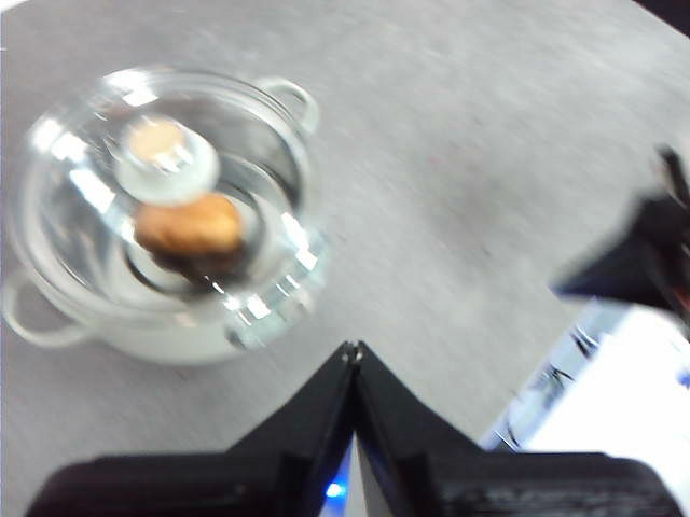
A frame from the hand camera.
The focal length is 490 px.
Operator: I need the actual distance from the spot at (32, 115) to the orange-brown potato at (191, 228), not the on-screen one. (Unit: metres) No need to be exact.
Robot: 0.31 metres.
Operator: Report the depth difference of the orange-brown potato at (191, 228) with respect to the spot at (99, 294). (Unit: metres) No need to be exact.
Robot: 0.06 metres.
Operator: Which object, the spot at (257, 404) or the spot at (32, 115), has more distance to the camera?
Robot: The spot at (32, 115).
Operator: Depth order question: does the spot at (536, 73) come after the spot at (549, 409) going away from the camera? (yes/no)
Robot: Yes.
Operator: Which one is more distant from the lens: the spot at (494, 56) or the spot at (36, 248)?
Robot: The spot at (494, 56).
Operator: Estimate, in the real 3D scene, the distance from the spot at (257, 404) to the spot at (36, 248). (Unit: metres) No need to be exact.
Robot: 0.23 metres.
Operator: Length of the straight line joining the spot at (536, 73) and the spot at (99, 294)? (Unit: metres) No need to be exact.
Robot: 0.61 metres.
